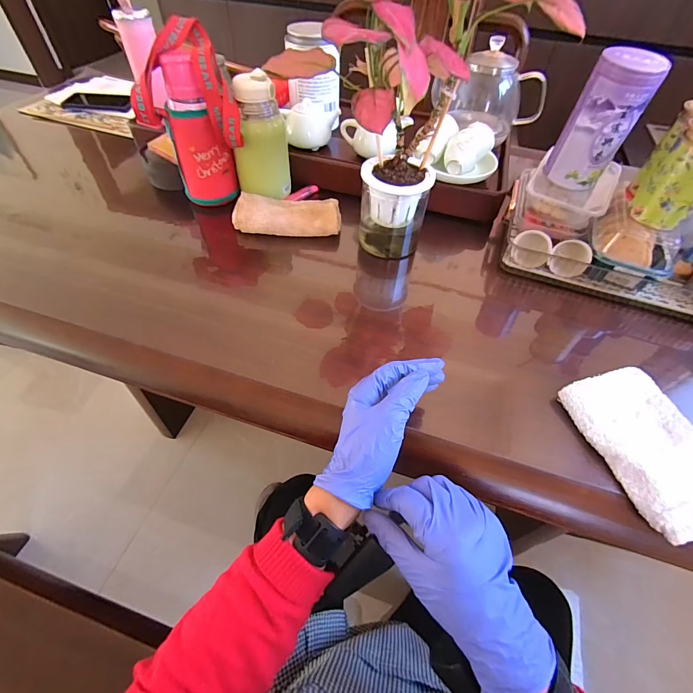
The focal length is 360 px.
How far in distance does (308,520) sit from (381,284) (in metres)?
0.44

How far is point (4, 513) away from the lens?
99.3cm

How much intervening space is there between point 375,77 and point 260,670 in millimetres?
609

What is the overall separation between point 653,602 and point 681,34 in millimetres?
1980

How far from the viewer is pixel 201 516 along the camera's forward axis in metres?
1.06

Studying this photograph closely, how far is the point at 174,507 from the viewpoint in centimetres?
103.7

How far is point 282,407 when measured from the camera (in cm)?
41.9

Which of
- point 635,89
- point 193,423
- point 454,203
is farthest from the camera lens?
point 193,423

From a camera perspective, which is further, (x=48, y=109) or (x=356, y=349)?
(x=48, y=109)

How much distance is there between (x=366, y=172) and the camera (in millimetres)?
516

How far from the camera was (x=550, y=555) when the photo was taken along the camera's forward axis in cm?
96.7

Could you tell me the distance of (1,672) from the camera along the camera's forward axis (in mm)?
504

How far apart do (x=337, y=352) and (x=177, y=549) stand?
745mm

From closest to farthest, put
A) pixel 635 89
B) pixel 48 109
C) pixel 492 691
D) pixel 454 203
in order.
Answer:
pixel 492 691
pixel 635 89
pixel 454 203
pixel 48 109

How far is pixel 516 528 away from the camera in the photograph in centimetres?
83.6

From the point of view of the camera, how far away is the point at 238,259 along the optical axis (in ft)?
2.53

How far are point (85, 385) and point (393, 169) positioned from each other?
1.28m

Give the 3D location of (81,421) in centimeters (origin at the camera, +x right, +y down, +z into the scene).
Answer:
(-88.1, 24.9, 118.8)

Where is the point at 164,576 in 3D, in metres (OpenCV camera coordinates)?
(-0.497, 0.630, 0.979)

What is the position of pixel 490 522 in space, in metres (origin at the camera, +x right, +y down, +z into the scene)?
(0.119, 0.144, 0.294)

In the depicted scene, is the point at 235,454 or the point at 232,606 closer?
the point at 232,606

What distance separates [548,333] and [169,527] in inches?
43.18

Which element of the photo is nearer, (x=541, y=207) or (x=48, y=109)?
(x=541, y=207)
